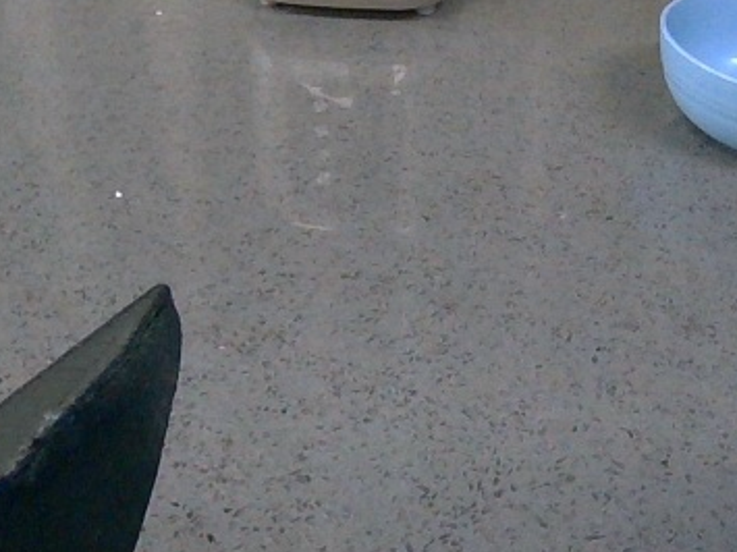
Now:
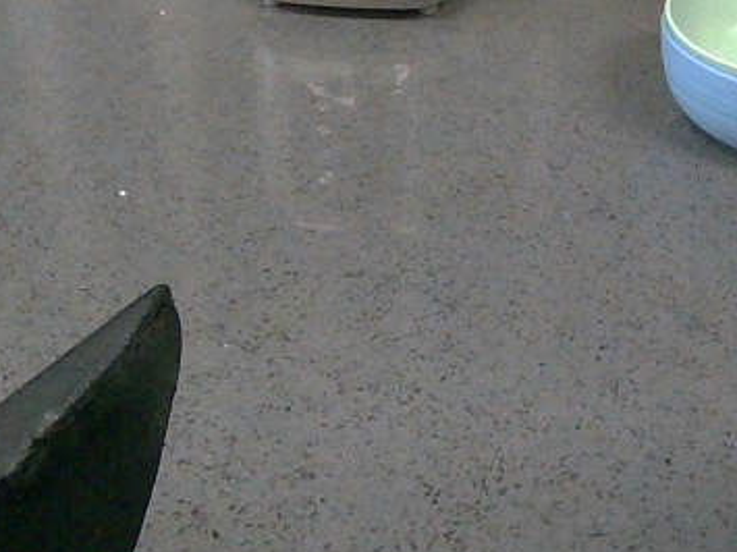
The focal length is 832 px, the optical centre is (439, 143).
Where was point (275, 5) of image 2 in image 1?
[271, 5]
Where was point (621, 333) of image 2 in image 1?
[618, 334]
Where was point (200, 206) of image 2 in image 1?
[196, 207]
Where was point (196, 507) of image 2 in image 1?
[191, 510]
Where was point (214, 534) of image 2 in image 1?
[209, 537]
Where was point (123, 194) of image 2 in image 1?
[119, 195]
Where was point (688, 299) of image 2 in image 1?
[685, 300]
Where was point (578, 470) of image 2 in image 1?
[574, 472]
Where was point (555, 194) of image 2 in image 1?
[552, 194]
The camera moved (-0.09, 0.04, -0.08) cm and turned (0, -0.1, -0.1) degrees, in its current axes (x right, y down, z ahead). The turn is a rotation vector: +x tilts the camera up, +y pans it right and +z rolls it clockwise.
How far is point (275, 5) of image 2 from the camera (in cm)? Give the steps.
Same point in image 1: (271, 5)
Lens distortion: small
Without the rotation = (271, 5) rotated by (0, 0.1, 0.1) degrees = (273, 5)
Parallax in x = 273 - 275 = -2 px, too small to triangulate
Estimated depth: about 57.8 cm
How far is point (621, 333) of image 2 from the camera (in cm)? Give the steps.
Same point in image 1: (618, 334)
Lens distortion: small
Without the rotation = (618, 334) rotated by (0, 0.1, 0.1) degrees = (619, 334)
Parallax in x = 619 - 621 = -2 px, too small to triangulate
Estimated depth: about 32.2 cm
